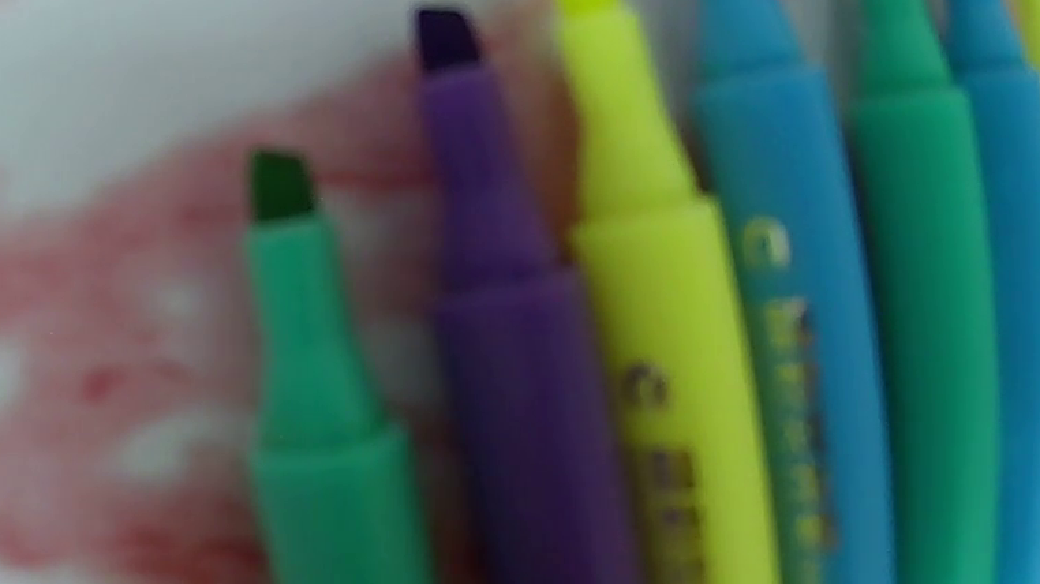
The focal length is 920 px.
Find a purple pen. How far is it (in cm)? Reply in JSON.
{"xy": [526, 382], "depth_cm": 7.8}
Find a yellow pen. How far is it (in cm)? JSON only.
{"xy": [653, 247], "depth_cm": 7.8}
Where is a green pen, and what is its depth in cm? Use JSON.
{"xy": [337, 498], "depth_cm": 7.7}
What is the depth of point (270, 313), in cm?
7.8
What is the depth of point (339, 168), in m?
0.086
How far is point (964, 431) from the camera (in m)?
0.084
